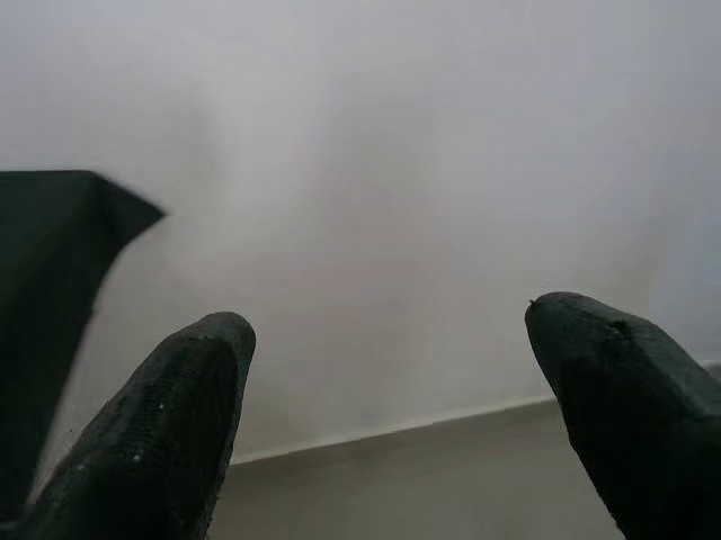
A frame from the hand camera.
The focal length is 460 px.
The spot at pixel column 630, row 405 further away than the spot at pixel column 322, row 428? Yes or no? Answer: no
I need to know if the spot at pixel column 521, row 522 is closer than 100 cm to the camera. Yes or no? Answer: yes
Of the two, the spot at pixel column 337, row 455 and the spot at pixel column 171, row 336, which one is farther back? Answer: the spot at pixel column 337, row 455
